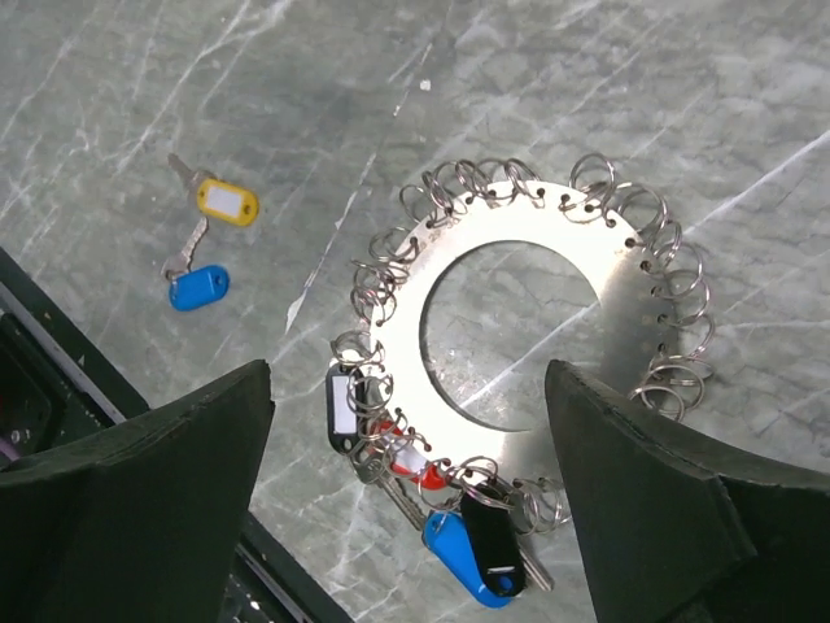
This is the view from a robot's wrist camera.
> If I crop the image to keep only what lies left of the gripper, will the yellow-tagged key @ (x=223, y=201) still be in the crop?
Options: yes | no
yes
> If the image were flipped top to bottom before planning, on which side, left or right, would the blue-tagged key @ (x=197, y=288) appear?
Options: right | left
left
